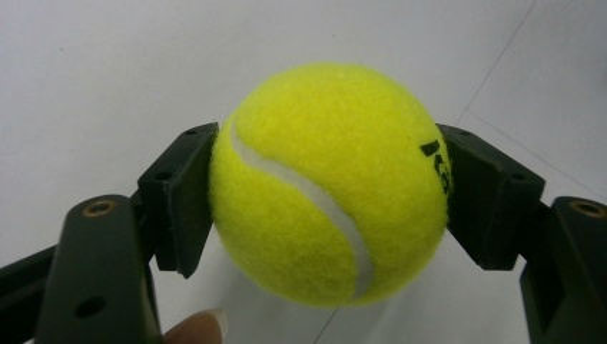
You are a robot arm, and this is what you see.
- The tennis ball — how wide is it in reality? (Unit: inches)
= 2.6
